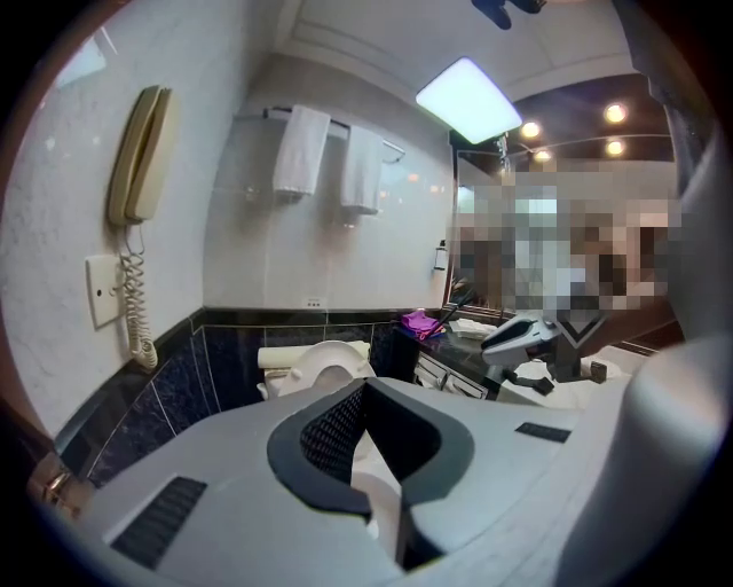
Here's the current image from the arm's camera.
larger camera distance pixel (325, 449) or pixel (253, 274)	pixel (253, 274)
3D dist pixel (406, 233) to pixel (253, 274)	67.8 cm
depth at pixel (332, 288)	68.3 cm
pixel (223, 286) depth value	50.1 cm
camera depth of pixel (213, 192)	42.9 cm
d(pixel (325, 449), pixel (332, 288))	63.4 cm
